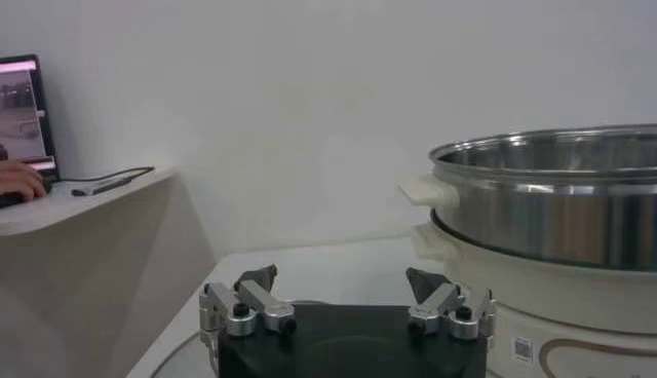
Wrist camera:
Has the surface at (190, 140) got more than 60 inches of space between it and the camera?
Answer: no
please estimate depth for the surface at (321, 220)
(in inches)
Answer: 29.2
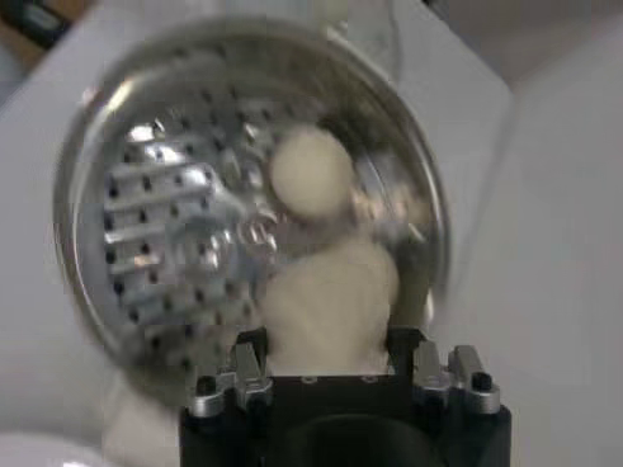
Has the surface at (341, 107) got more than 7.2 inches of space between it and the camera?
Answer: yes
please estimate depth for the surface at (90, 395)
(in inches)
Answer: 16.2
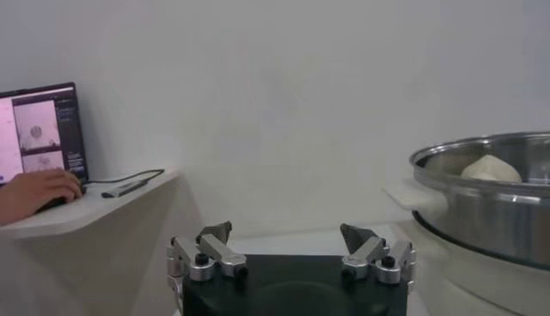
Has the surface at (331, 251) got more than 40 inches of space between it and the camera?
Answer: no
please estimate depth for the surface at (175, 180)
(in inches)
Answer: 29.4
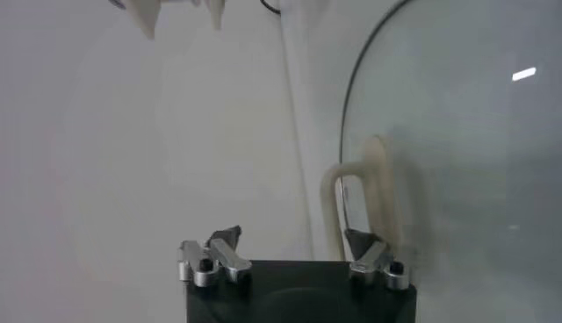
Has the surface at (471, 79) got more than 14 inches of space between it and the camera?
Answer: no
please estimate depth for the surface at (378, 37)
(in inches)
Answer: 9.1
